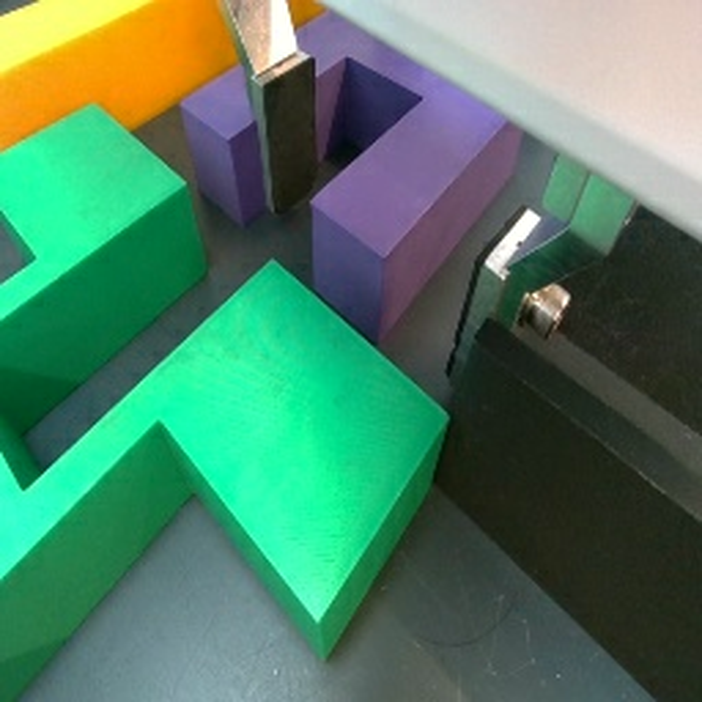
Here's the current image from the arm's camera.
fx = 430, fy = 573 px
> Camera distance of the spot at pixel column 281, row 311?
around 11.3 centimetres
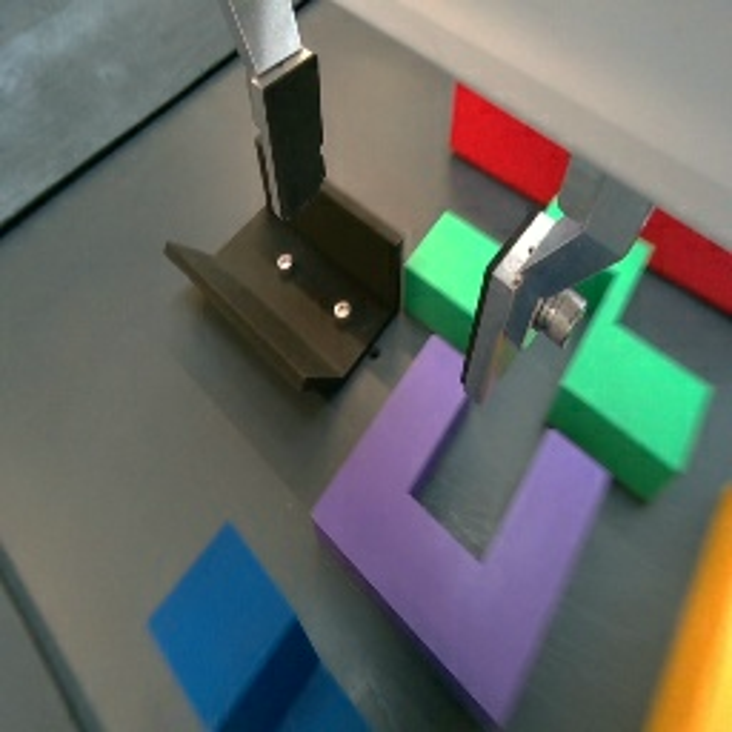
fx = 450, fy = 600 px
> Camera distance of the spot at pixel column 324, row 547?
around 22.9 centimetres
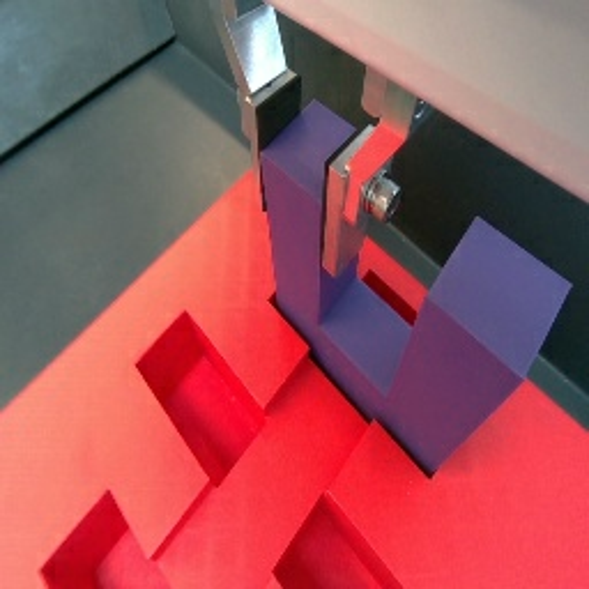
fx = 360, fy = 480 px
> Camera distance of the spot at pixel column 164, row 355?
around 20.3 centimetres
